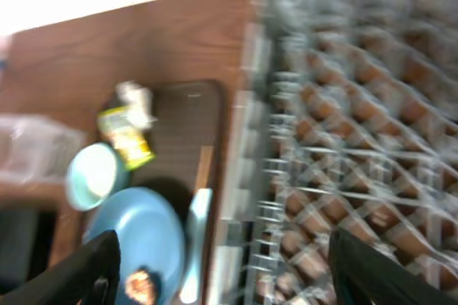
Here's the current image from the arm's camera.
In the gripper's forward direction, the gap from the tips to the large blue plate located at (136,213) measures 0.328 metres.
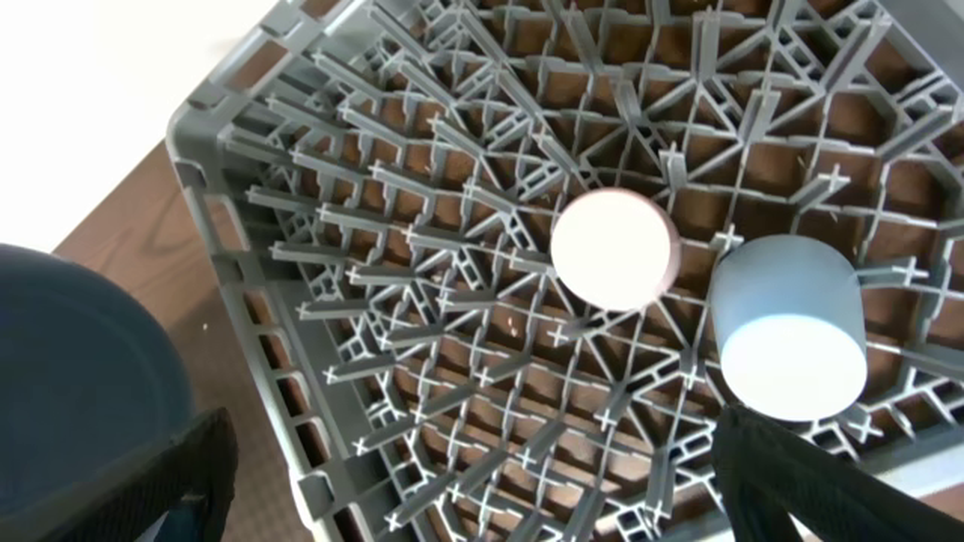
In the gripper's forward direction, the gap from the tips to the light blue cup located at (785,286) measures 0.138 metres.
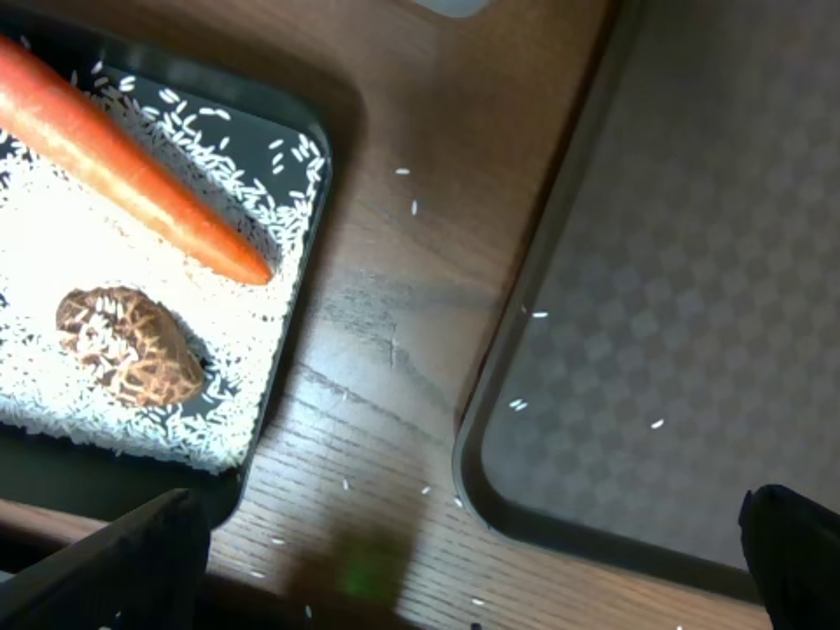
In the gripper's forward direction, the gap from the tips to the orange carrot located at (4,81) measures 0.152 metres.
